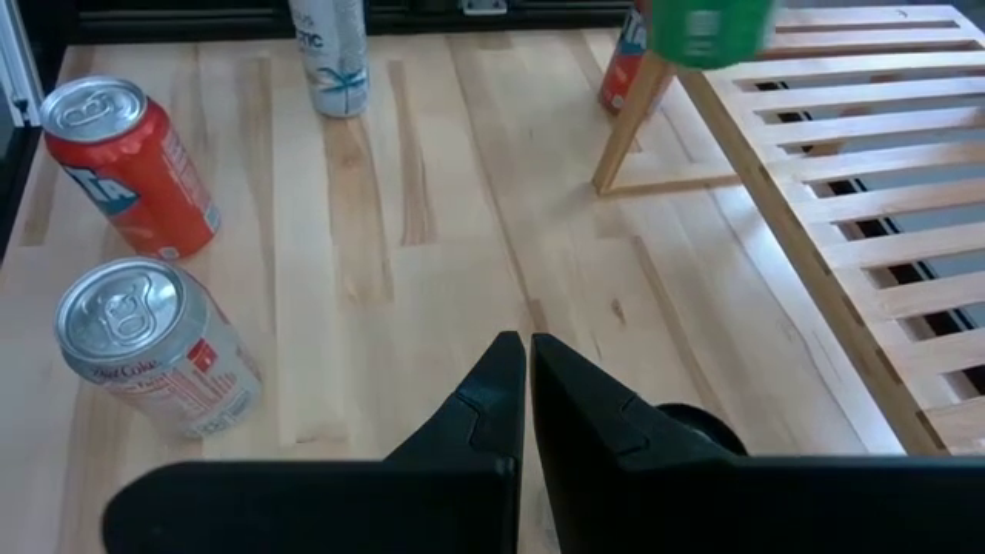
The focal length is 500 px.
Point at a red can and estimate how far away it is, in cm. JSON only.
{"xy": [631, 45], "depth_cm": 46.9}
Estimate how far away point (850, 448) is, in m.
0.361
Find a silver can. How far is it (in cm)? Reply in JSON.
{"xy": [330, 25], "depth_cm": 39.5}
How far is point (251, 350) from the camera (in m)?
0.352
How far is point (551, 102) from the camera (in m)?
0.526
